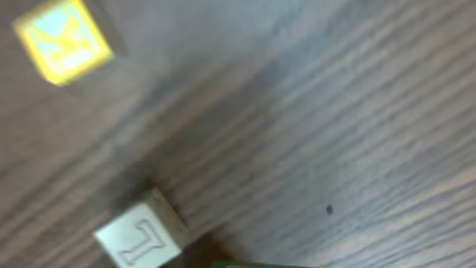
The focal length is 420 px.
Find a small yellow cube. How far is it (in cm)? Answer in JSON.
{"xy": [59, 33], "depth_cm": 18.1}
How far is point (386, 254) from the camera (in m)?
0.236
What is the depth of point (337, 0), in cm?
21.2
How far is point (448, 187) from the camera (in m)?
0.231
